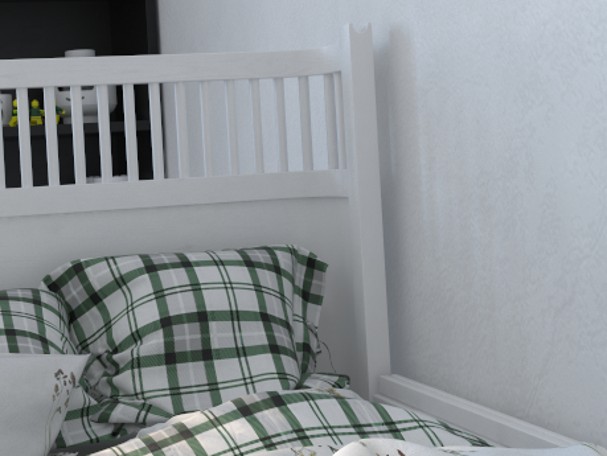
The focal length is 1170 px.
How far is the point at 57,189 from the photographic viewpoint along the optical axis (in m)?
1.31

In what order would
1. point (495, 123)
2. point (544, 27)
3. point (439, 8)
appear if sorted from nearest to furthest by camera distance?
point (544, 27) < point (495, 123) < point (439, 8)

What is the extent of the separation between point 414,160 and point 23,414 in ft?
1.67

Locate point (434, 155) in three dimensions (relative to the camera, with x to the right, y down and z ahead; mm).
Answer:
(136, -77, 1249)

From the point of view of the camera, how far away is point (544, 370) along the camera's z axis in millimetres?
1090

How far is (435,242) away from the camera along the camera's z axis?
1.26 meters

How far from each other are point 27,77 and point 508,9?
534 mm

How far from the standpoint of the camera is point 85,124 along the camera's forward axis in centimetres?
221

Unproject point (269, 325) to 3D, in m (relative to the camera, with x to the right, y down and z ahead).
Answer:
(-0.04, 0.10, 1.23)

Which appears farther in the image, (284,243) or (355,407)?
(284,243)

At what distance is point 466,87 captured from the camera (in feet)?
3.86

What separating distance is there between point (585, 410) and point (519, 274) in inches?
5.6

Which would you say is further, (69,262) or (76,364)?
(69,262)

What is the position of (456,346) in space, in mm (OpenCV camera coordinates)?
(155, 121, 1238)

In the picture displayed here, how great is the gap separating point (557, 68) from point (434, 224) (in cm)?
28

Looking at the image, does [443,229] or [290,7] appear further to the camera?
[290,7]

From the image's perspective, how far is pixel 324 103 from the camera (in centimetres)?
151

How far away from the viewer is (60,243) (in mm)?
1314

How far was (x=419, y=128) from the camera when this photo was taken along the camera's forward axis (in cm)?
127

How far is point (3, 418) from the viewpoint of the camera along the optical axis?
1.03 meters

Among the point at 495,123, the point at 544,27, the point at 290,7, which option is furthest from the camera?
the point at 290,7

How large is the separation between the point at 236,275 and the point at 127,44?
1.28 metres

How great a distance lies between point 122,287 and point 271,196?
0.25 meters
